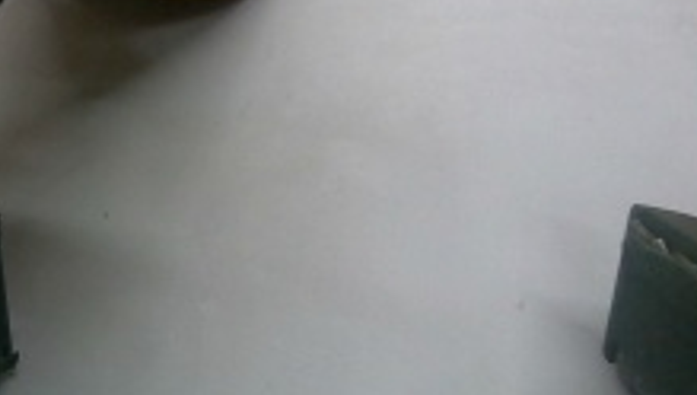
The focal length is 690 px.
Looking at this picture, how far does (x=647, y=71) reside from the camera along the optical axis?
15.0 cm

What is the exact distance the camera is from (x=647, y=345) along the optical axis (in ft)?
0.29

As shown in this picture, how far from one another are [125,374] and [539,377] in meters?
0.06

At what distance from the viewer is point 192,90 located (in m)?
0.13

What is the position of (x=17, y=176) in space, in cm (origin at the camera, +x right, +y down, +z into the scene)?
(-5.8, -0.4, 11.5)

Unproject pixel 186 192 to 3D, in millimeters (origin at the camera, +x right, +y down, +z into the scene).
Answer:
(-28, -1, 118)

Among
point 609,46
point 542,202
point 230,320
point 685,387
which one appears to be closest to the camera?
point 685,387

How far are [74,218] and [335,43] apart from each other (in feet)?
0.21

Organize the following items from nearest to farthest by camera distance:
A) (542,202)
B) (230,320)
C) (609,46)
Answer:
(230,320) → (542,202) → (609,46)

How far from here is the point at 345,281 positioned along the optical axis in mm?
112

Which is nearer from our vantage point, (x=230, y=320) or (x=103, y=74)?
(x=230, y=320)

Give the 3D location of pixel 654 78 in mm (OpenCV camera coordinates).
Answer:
(61, -24, 149)

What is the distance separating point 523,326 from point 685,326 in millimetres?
32

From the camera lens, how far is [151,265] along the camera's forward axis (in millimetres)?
108

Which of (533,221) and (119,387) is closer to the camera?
(119,387)

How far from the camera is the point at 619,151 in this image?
0.446 ft

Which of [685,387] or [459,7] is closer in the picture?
[685,387]

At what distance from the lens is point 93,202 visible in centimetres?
11.4

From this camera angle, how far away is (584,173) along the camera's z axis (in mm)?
132

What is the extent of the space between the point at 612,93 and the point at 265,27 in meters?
0.07

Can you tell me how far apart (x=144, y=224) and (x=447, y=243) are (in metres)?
0.05

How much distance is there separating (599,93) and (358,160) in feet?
0.17

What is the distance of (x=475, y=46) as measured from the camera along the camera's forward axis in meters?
0.15
